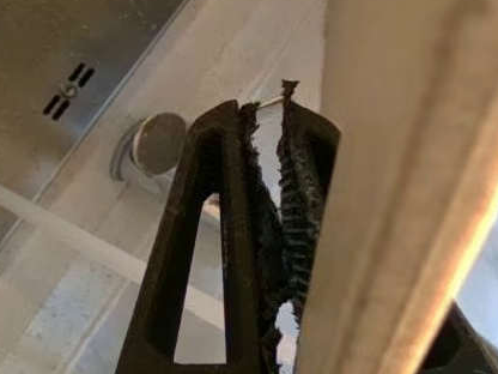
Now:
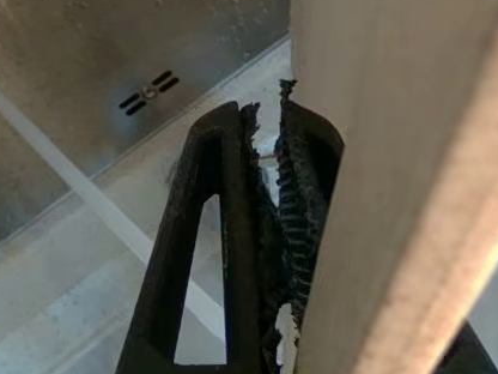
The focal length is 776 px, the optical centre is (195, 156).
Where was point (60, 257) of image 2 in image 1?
[30, 279]
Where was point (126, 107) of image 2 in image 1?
[50, 111]
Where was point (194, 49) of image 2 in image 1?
[100, 34]
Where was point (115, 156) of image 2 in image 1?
[55, 165]
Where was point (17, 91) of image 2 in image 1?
out of view
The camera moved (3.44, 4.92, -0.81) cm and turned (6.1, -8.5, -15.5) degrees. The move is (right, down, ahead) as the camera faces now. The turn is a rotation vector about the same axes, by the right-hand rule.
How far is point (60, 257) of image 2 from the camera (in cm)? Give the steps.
Match in image 1: (30, 279)
Lens distortion: small
With the camera's turn undone = (30, 279) rotated by (-6.1, 8.5, 15.5) degrees = (107, 327)
Shift in y = 327 - 257 = 70 px
Pixels from centre = 327 - 156 = 171 px
Depth = (focal length * move down - pixels from centre * move ahead) / shift = (776 * 4.92 - 171 * (-0.81)) / 70 = (3817.92 - (-138.51)) / 70 = 3956.43 / 70 = 56.5 cm
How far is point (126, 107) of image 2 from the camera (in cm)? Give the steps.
Match in image 1: (50, 111)
Lens distortion: small
With the camera's turn undone = (50, 111) rotated by (-6.1, 8.5, 15.5) degrees = (172, 172)
Shift in y = 172 - 107 = 65 px
Pixels from centre = 172 - 156 = 16 px
Depth = (focal length * move down - pixels from centre * move ahead) / shift = (776 * 4.92 - 16 * (-0.81)) / 65 = (3817.92 - (-12.96)) / 65 = 3830.88 / 65 = 58.9 cm
